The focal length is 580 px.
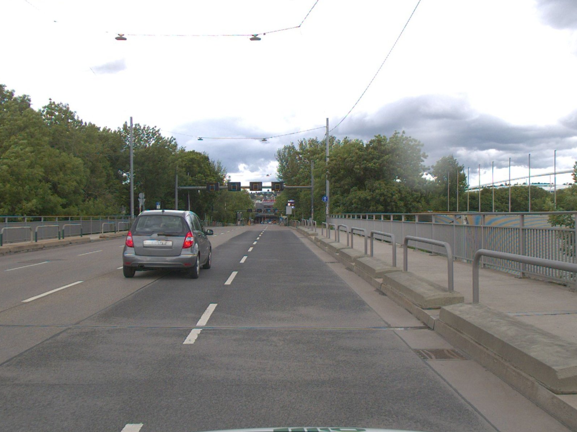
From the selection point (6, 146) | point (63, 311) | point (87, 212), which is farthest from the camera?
point (87, 212)

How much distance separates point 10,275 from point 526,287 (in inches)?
481

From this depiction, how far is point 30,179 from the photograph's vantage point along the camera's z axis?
3574cm

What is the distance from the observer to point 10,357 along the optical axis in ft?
20.1

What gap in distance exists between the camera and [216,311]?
911cm

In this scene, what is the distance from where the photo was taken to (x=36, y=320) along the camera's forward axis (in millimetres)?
8370

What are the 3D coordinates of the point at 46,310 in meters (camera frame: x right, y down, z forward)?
(-3.77, 1.40, 9.08)

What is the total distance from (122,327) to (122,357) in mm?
1682

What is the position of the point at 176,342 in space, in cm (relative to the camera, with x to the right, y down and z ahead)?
(-132, 143, 692)

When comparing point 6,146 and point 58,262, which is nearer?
point 58,262

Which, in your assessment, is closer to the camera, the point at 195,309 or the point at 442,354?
the point at 442,354

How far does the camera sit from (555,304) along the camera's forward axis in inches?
338

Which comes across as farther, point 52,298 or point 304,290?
point 304,290

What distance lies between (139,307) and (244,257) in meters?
11.2

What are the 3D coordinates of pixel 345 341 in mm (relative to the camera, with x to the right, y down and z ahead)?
(698, 1466, 7159)

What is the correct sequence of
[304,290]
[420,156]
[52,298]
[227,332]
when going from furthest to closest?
[420,156] > [304,290] > [52,298] > [227,332]

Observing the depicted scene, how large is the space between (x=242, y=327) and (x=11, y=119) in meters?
34.9

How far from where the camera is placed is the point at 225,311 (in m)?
9.25

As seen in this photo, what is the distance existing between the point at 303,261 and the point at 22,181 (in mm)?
23858

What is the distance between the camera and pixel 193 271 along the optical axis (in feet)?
42.5

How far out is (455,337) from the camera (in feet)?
23.5

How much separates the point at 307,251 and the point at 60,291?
1501cm

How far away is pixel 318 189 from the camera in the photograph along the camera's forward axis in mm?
75802
